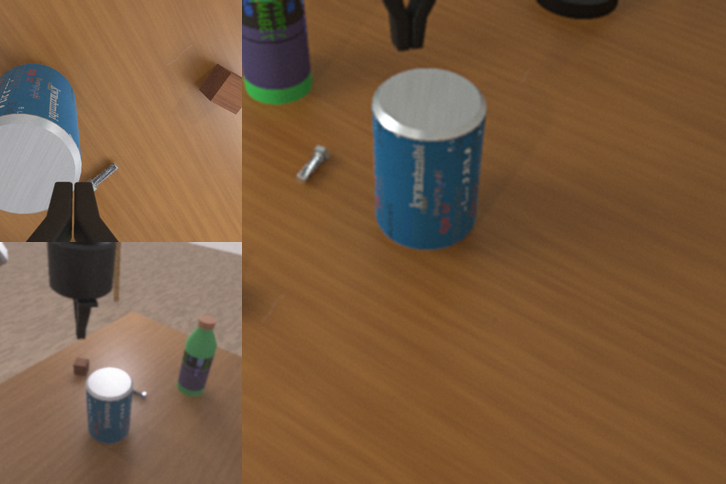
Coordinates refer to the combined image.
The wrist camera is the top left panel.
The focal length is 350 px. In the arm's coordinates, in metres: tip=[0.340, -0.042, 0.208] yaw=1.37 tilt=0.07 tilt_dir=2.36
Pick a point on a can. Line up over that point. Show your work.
Can: pixel (24, 141)
Going straight down, the gripper lands at: (67, 63)
Gap right in the image ≈ -0.027 m
Gap up in the image ≈ -0.015 m
Image right, in the arm's axes = (cos(yaw), sin(yaw)) = (cos(1.37), sin(1.37)) = (0.199, 0.980)
Image up, in the arm's axes = (-sin(yaw), cos(yaw)) = (-0.980, 0.199)
Move = gap right · image right + gap up · image up = -0.027 · (0.199, 0.980) + (-0.015) · (-0.980, 0.199) = (0.009, -0.029) m
Target = tip + move = (0.340, -0.042) + (0.009, -0.029) = (0.349, -0.071) m
Distance to move = √(0.009² + (-0.029)²) = 0.030 m
Lined up before the move (within 0.02 m)? 0.030 ≥ 0.02, so no
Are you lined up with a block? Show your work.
Block: pixel (227, 88)
Going straight down, the gripper lands at: (67, 63)
Gap right in the image ≈ 0.130 m
Gap up in the image ≈ -0.013 m
Image right, in the arm's axes = (cos(yaw), sin(yaw)) = (cos(1.37), sin(1.37)) = (0.199, 0.980)
Image up, in the arm's axes = (-sin(yaw), cos(yaw)) = (-0.980, 0.199)
Move = gap right · image right + gap up · image up = 0.130 · (0.199, 0.980) + (-0.013) · (-0.980, 0.199) = (0.039, 0.125) m
Target = tip + move = (0.340, -0.042) + (0.039, 0.125) = (0.379, 0.083) m
Distance to move = √(0.039² + 0.125²) = 0.131 m
Lined up (within 0.02 m)? 0.131 ≥ 0.02, so no
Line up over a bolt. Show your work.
Bolt: pixel (103, 175)
Going straight down, the gripper lands at: (67, 63)
Gap right in the image ≈ 0.035 m
Gap up in the image ≈ -0.110 m
Image right, in the arm's axes = (cos(yaw), sin(yaw)) = (cos(1.37), sin(1.37)) = (0.199, 0.980)
Image up, in the arm's axes = (-sin(yaw), cos(yaw)) = (-0.980, 0.199)
Move = gap right · image right + gap up · image up = 0.035 · (0.199, 0.980) + (-0.110) · (-0.980, 0.199) = (0.115, 0.012) m
Target = tip + move = (0.340, -0.042) + (0.115, 0.012) = (0.455, -0.030) m
Distance to move = √(0.115² + 0.012²) = 0.116 m
Lined up before the move (within 0.02 m)? 0.116 ≥ 0.02, so no
